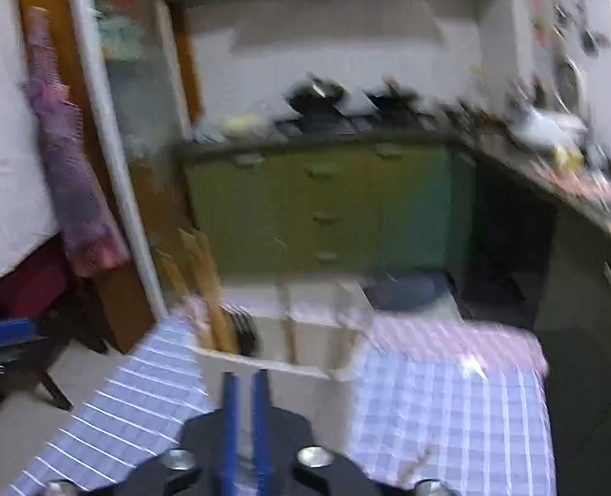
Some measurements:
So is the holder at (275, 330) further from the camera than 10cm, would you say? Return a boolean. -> True
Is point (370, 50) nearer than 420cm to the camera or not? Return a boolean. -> True
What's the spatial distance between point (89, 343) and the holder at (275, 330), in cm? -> ~177.9cm
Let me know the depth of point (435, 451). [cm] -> ~35.3cm
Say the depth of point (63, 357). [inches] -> ~62.6in
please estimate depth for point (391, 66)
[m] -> ~2.021m
